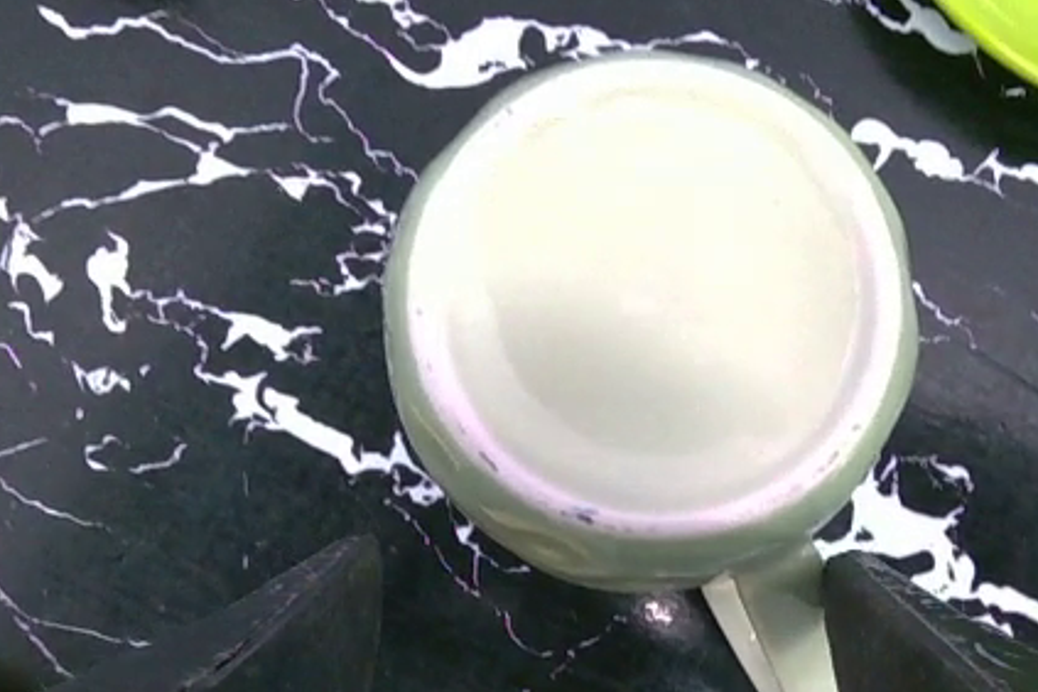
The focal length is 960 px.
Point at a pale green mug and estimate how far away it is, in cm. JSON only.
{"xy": [651, 320], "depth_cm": 13.7}
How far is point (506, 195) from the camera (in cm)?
13.8
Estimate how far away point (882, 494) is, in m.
0.225
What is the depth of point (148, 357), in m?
0.222
